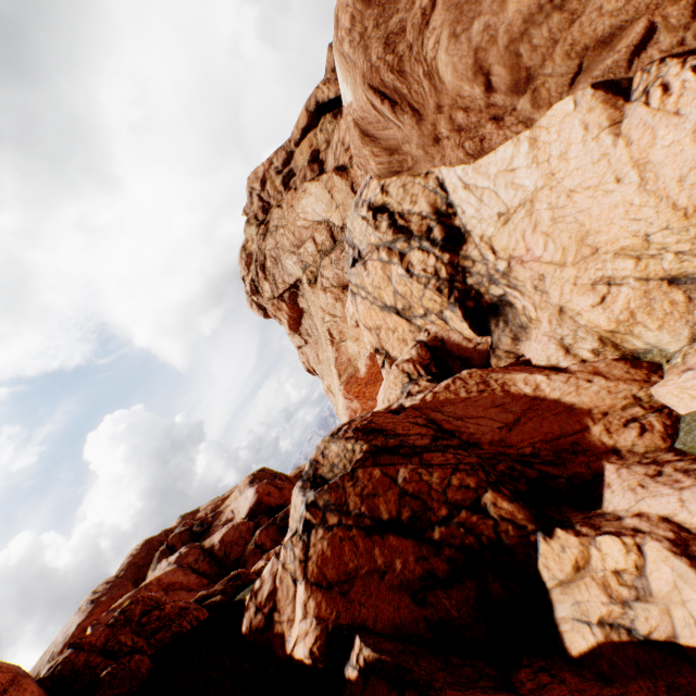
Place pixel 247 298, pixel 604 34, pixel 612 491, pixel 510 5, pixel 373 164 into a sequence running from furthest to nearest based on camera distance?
1. pixel 247 298
2. pixel 373 164
3. pixel 510 5
4. pixel 604 34
5. pixel 612 491

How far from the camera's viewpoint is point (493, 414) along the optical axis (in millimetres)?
9211

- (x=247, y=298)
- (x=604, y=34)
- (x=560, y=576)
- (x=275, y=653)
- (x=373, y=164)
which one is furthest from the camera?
(x=247, y=298)

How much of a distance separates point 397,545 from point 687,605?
14.1 ft

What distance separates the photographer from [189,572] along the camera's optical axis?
3966 centimetres

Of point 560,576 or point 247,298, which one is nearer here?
point 560,576

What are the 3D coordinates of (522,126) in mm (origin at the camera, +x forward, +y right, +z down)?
(10430, 5231, -6633)

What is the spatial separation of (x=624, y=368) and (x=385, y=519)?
21.2 feet

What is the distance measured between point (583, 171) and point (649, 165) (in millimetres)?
1618

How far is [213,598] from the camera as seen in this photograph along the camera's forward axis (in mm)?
10414

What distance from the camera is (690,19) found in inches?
288

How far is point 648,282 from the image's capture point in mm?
7836

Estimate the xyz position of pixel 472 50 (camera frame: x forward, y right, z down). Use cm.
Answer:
(973, 348, -831)

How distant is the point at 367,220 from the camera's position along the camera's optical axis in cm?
1580

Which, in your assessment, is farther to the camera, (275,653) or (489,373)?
(489,373)

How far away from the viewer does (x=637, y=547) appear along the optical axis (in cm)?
495

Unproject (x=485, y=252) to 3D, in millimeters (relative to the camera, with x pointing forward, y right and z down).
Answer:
(12234, 4836, -3345)

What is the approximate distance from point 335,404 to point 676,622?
102ft

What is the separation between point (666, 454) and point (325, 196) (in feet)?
89.0

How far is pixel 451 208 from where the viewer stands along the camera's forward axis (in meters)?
13.4

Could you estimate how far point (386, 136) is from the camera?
13.7 m

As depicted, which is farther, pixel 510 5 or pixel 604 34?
pixel 510 5

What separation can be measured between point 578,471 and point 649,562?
2.27 meters
